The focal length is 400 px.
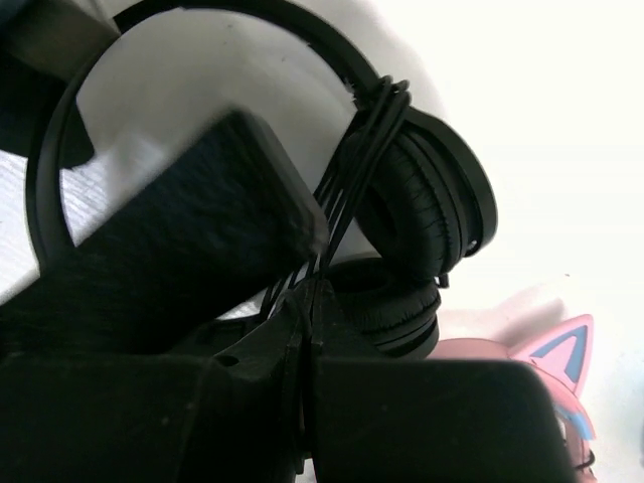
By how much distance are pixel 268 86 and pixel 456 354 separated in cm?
17.5

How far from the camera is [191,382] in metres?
0.032

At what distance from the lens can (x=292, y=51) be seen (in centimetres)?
17.0

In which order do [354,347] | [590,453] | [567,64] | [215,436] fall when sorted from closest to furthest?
[215,436] < [354,347] < [567,64] < [590,453]

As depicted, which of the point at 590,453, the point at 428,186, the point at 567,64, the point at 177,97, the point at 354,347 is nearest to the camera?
the point at 354,347

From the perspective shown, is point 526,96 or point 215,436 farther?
point 526,96

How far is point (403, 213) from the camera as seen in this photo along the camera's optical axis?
15.3cm

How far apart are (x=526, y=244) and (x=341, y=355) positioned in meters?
0.186

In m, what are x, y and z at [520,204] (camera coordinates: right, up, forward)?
(0.105, 0.019, 0.217)

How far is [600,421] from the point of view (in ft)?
0.965

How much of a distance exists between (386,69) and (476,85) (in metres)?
0.046

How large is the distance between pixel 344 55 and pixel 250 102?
0.150ft

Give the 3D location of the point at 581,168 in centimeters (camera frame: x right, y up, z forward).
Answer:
(13.8, 3.9, 21.6)

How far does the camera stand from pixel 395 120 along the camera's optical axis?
14.9 centimetres

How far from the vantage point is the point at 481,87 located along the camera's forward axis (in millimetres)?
190

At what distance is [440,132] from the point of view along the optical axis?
0.148m

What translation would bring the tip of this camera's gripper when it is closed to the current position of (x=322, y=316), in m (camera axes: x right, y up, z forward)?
(0.004, -0.001, -0.045)

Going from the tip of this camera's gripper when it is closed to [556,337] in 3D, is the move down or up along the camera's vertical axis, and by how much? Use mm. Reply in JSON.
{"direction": "down", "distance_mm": 37}

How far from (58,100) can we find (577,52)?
0.231 m

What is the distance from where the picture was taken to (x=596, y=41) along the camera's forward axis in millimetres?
194

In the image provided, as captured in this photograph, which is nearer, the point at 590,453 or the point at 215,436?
the point at 215,436

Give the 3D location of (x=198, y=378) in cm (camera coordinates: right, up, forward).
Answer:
(-1.1, -1.2, 3.3)

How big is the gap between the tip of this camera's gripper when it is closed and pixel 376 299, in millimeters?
25

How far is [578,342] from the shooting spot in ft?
0.732

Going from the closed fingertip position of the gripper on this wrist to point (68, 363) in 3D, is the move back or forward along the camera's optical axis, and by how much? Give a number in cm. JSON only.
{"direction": "back", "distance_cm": 11.5}

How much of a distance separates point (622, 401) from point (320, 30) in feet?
1.083

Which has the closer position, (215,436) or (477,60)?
(215,436)
